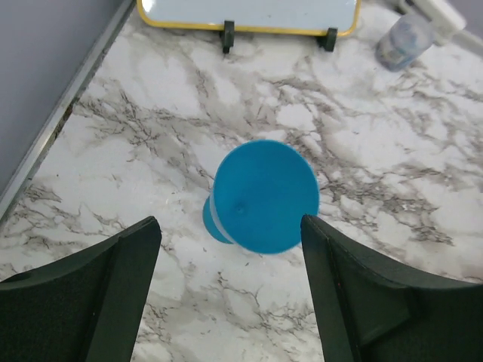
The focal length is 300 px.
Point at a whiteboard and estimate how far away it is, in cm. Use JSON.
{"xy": [284, 16], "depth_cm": 39.4}
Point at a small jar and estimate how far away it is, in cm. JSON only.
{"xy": [410, 37], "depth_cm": 40.7}
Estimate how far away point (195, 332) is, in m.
0.342
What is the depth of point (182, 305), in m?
0.345
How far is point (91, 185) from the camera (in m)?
0.350
